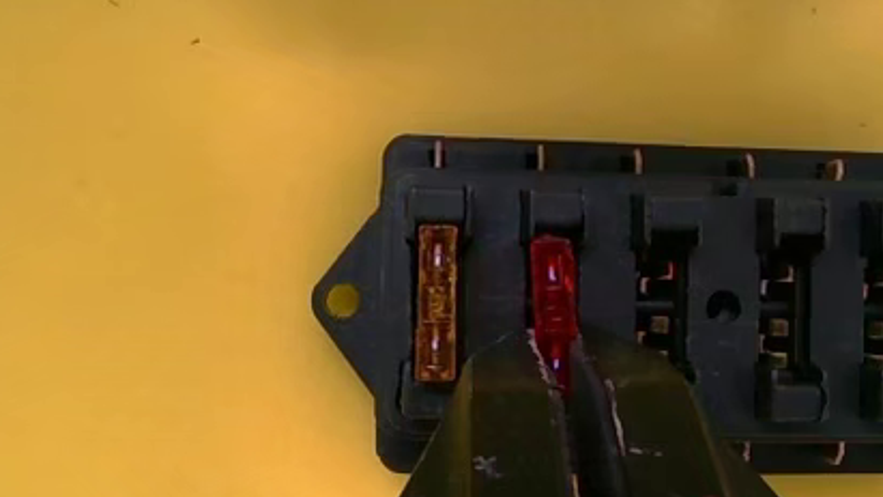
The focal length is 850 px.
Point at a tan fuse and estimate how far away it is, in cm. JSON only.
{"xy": [439, 304], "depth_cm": 10.3}
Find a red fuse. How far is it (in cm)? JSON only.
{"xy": [555, 287], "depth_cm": 10.4}
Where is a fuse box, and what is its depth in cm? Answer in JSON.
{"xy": [705, 313], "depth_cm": 10.8}
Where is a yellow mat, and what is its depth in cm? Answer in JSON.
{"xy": [52, 199], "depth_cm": 12.5}
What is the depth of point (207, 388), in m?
0.126
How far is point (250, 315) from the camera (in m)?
0.127
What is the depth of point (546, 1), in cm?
13.3
